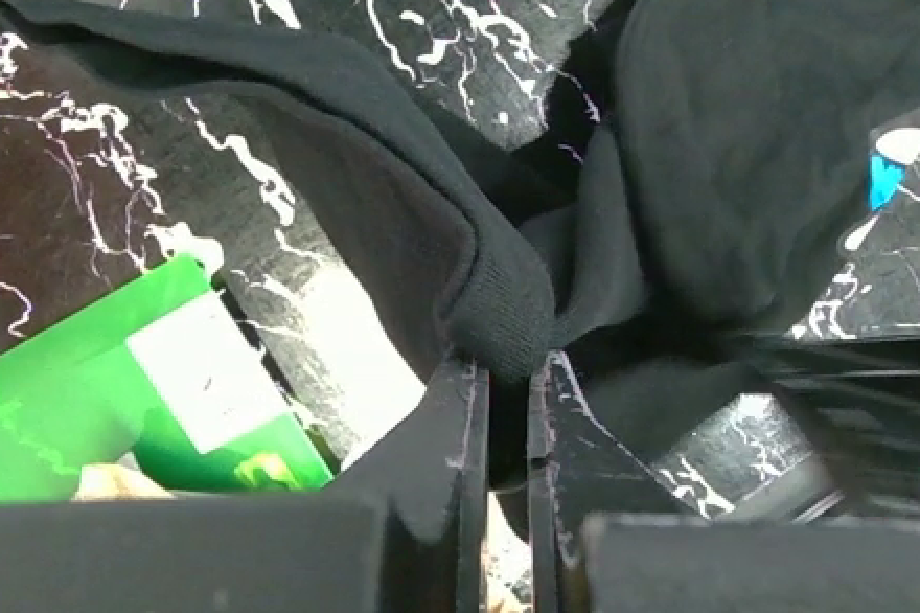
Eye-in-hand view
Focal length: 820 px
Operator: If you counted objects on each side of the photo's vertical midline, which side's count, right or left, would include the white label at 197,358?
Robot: left
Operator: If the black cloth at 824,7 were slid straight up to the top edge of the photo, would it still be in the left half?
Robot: no
